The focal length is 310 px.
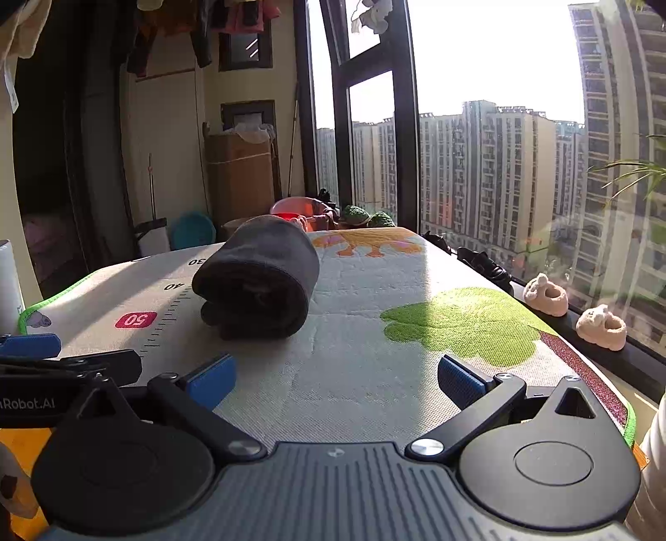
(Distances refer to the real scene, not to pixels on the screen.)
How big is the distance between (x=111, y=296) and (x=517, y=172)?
1.207m

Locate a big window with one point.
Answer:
[499,166]

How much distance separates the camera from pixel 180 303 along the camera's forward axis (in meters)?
0.365

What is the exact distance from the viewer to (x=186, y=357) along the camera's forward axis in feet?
0.865

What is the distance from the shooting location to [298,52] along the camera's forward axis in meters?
2.121

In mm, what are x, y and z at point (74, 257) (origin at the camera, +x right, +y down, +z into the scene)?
(-1772, -167, 1548)

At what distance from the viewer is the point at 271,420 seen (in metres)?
0.195

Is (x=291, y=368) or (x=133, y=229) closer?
(x=291, y=368)

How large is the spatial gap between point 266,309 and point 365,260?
22.2 centimetres

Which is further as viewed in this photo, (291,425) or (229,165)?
(229,165)

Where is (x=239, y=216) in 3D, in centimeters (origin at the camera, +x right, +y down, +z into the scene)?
(-70.4, -47.9, 215.8)

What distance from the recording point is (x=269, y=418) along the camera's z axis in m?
0.197

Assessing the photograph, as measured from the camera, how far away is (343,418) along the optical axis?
0.639 ft

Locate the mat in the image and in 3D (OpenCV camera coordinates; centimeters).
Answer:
[374, 354], at (3.3, 6.1, 25.8)

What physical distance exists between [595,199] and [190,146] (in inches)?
98.99

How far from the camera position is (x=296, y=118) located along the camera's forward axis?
236.2 centimetres

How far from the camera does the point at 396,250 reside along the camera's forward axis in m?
0.495

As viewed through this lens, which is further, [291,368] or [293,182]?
[293,182]

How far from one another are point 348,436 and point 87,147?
1818mm
